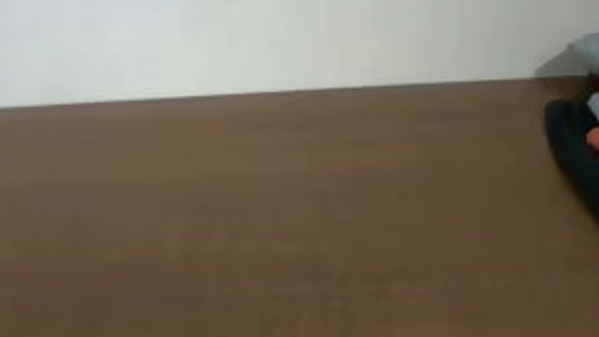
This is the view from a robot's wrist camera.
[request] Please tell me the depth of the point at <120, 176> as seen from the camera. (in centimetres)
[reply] roughly 50.9 cm
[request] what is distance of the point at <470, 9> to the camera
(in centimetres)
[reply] roughly 59.6 cm
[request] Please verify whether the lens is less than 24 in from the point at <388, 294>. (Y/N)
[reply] Y
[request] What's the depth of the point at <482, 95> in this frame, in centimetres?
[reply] roughly 59.9 cm
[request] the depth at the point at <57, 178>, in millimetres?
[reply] roughly 516 mm
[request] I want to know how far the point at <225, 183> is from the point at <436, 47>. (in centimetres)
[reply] roughly 24.4 cm
